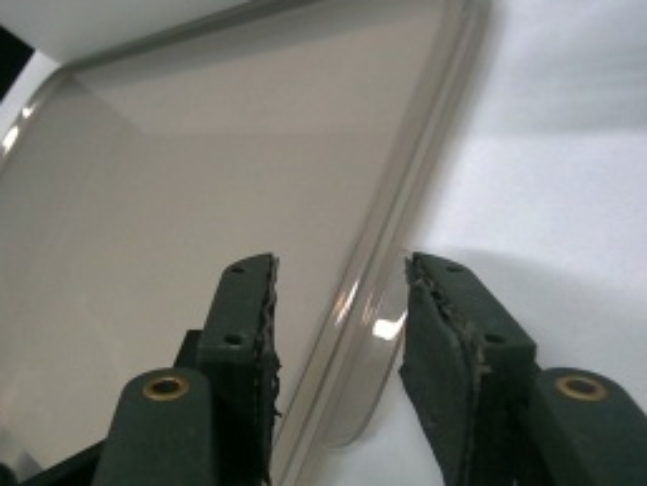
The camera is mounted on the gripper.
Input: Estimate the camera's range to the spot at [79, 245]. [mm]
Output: 223 mm
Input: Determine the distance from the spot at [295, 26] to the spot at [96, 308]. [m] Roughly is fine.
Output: 0.12 m
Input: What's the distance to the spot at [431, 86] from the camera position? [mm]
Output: 141 mm
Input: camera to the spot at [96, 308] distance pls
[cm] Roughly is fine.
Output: 19 cm
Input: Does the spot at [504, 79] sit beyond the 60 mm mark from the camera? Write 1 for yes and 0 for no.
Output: 1
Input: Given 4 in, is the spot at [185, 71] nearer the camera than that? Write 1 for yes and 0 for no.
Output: 0
